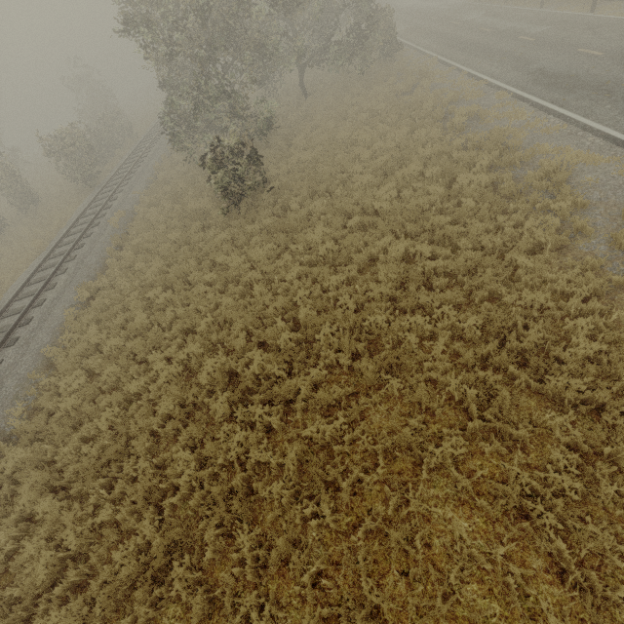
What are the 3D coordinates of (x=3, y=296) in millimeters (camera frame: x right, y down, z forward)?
(-14759, -723, 14922)

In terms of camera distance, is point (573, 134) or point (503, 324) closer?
point (503, 324)

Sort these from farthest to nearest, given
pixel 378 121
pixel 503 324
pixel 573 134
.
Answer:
pixel 378 121 → pixel 573 134 → pixel 503 324

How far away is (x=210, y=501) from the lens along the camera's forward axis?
6145 millimetres

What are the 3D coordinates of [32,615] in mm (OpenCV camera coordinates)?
(-5288, 5749, 5906)

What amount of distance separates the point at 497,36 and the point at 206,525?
28.0 metres

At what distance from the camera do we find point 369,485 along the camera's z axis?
18.7ft

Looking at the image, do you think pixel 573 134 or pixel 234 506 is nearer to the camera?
pixel 234 506

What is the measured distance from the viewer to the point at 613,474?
477 cm

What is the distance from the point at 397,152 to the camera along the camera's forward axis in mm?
12672

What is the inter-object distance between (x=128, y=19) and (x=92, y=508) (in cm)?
1702

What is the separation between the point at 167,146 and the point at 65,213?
889cm

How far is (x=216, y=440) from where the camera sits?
7195 mm

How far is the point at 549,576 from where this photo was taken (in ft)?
14.2

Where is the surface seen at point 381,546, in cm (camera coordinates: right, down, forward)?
(104, 350, 466)

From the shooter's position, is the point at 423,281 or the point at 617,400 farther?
the point at 423,281

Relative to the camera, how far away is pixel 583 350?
551 cm

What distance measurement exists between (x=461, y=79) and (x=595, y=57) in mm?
5625

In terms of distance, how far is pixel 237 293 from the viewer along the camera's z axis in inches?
399

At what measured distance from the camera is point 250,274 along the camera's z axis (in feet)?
33.1

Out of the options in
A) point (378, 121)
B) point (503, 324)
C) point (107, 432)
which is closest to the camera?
point (503, 324)
